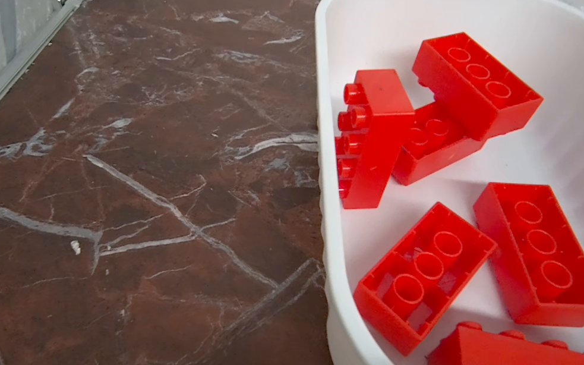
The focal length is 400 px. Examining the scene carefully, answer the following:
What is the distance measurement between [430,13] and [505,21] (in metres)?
0.047

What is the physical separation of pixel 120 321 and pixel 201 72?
0.603ft

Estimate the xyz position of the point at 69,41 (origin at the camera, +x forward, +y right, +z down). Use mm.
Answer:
(308, -180, -105)

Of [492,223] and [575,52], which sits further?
[575,52]

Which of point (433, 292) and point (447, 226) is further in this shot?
point (447, 226)

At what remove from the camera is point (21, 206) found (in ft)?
0.683

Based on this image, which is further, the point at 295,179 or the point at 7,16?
the point at 7,16

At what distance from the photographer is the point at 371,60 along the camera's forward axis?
0.292 metres

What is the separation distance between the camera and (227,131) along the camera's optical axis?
0.261 meters

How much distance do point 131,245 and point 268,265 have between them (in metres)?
0.073

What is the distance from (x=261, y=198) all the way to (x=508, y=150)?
0.531 feet

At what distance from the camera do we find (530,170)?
0.262m

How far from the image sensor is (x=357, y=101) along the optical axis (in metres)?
0.195

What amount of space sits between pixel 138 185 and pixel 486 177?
0.208 m

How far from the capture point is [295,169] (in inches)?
9.70

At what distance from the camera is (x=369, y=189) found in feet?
0.714

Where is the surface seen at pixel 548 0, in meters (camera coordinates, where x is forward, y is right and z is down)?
(0.267, 0.154, -0.102)

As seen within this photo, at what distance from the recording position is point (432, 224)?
203mm

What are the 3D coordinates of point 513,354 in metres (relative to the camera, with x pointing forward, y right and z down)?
(0.152, 0.079, 0.059)

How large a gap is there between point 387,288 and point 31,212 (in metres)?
0.189

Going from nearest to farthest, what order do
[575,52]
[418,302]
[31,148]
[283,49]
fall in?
[418,302]
[31,148]
[575,52]
[283,49]

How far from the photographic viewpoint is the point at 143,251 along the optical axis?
20.0 centimetres

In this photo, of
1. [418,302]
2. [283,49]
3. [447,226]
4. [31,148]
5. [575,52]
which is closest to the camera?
[418,302]
